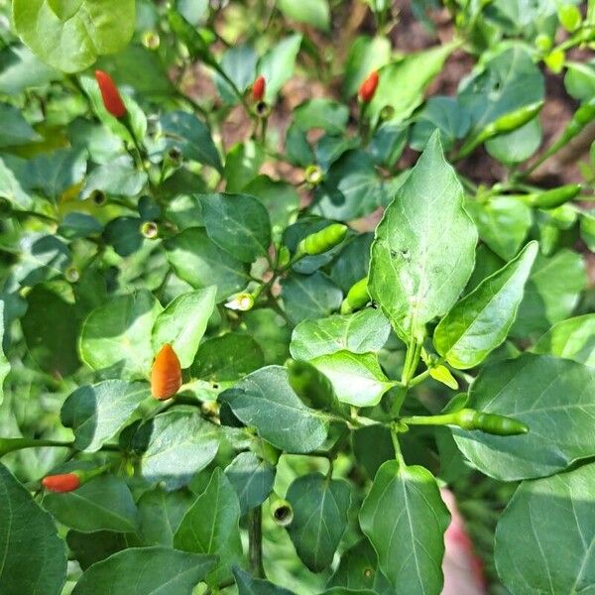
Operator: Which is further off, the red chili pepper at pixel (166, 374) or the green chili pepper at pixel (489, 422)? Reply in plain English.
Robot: My answer is the red chili pepper.
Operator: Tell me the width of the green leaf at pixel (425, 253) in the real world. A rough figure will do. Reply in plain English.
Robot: It's about 0.03 meters across.
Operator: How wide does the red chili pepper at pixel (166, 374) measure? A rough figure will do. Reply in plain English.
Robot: Maybe 0.01 meters.
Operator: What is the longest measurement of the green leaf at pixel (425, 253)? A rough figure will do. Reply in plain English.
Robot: Maybe 0.06 meters.
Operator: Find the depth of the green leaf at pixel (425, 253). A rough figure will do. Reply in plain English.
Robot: I'd say 0.29 meters.
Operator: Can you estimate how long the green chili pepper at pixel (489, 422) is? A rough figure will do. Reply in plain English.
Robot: Around 0.02 meters, longest side.
